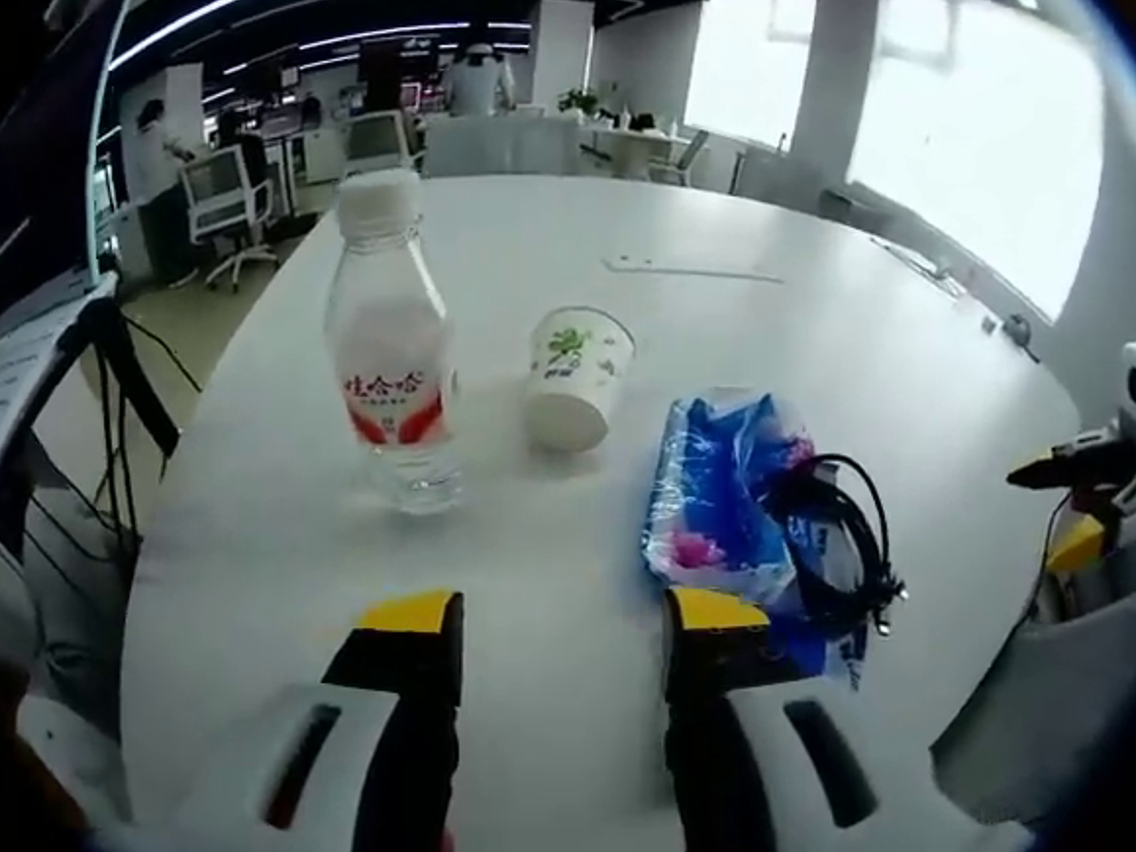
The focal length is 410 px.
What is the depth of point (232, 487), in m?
0.213
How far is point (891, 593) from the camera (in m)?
0.177
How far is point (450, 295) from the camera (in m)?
0.412
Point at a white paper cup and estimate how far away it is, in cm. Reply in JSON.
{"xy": [583, 348], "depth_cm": 25.6}
